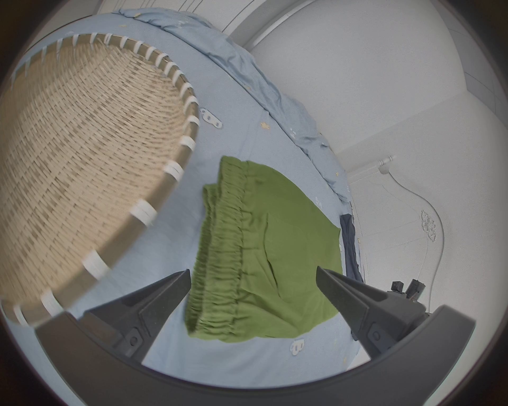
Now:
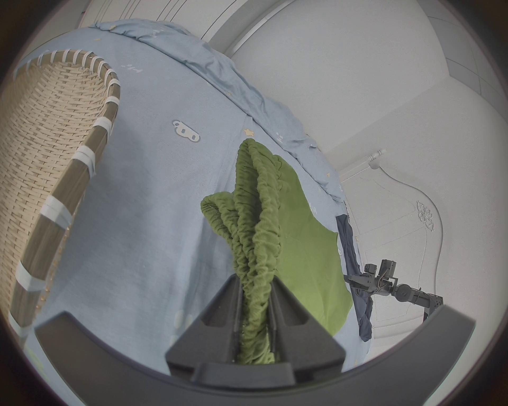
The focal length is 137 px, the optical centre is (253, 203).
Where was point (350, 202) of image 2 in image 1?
[357, 203]
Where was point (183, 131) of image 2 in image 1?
[209, 118]
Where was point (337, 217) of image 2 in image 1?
[341, 216]
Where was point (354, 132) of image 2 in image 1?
[367, 135]
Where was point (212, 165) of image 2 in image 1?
[232, 150]
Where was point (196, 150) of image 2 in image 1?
[219, 135]
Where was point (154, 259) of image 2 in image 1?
[181, 219]
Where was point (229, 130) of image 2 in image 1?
[248, 121]
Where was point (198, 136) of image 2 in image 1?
[221, 124]
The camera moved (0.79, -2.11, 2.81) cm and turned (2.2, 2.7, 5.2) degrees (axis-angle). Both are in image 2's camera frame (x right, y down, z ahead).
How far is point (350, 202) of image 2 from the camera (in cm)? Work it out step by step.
Match in image 1: (357, 203)
Lens distortion: too large to triangulate
Depth: about 103.7 cm
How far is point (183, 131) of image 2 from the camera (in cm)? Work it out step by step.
Match in image 1: (209, 118)
Lens distortion: too large to triangulate
Depth: about 18.6 cm
